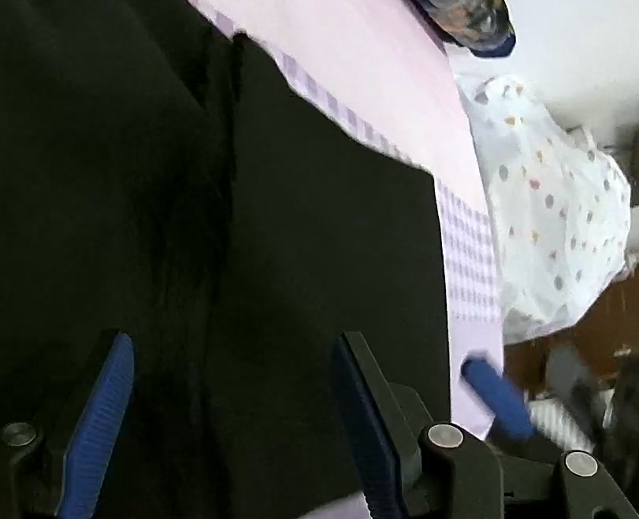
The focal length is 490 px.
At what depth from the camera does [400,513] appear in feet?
0.232

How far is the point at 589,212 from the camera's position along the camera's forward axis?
1.147 metres

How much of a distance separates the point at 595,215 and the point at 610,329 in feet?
10.589

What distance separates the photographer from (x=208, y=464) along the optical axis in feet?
0.508

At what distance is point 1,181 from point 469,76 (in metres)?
0.981

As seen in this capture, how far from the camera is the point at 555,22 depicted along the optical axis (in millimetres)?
763

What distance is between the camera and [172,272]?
0.157m

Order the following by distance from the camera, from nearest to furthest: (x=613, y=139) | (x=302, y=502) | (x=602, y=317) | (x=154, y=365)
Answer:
(x=154, y=365)
(x=302, y=502)
(x=613, y=139)
(x=602, y=317)

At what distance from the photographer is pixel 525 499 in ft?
0.239

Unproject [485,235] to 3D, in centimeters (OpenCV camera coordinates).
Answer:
(22.2, -2.9, 62.2)

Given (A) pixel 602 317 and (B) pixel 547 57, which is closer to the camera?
(B) pixel 547 57

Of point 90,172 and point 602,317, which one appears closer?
point 90,172

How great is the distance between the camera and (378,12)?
43.4cm

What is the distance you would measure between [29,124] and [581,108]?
1.319 m

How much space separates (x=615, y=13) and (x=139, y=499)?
3.352 feet

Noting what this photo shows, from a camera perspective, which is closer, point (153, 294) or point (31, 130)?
point (31, 130)

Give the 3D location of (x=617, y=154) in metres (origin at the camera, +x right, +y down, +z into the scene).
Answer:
(1.008, -0.312, 1.376)

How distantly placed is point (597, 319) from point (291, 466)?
440.0cm

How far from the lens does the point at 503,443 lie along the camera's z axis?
0.850 feet

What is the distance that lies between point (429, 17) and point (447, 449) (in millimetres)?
652

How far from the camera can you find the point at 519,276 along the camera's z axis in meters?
0.961

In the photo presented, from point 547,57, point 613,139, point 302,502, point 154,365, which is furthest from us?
point 613,139

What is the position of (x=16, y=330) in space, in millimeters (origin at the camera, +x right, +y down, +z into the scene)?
(-77, 20, 108)
